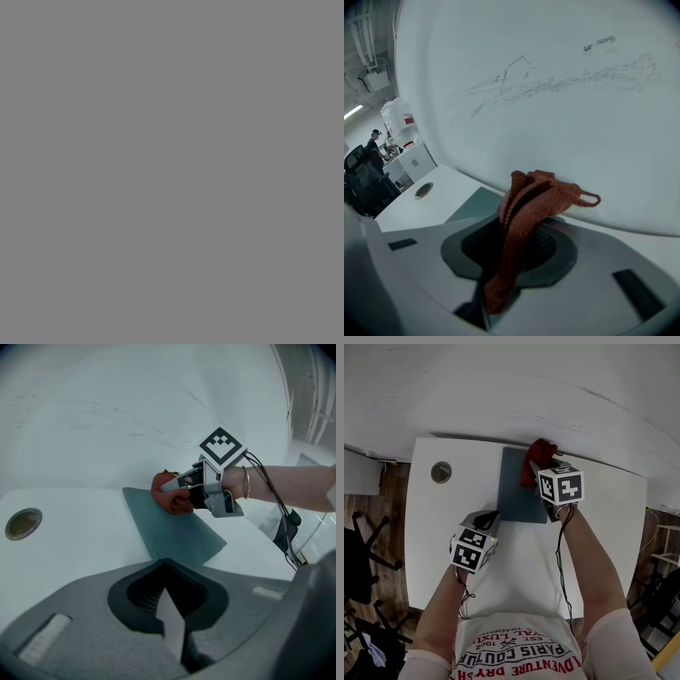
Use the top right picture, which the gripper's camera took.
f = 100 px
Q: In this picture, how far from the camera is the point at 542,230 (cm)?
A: around 6cm
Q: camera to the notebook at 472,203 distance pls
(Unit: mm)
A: around 151mm
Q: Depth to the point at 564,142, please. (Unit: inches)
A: around 3in
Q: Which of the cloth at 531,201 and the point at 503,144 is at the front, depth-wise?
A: the cloth at 531,201
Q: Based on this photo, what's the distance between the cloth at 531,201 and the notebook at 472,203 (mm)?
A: around 111mm
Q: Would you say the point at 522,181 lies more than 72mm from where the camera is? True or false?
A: true
